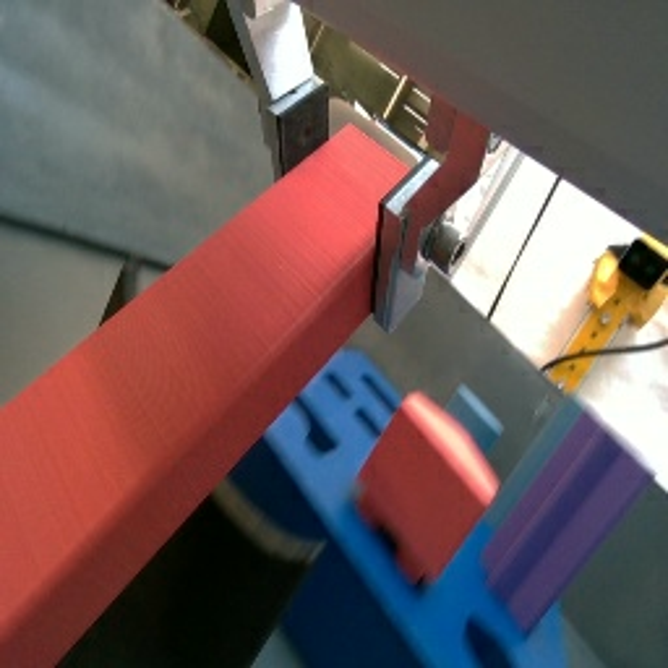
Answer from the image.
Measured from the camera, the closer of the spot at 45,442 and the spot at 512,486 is the spot at 45,442.
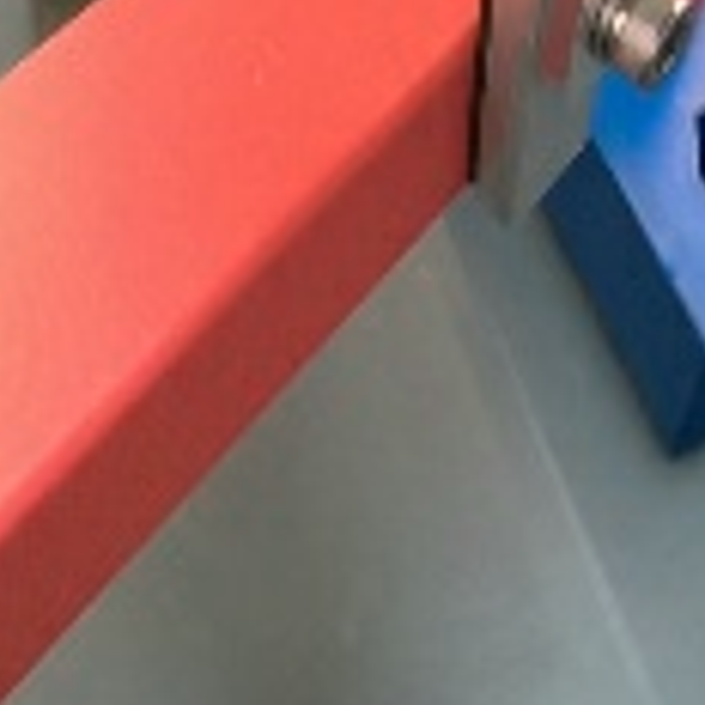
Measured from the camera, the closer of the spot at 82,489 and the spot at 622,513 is the spot at 82,489.
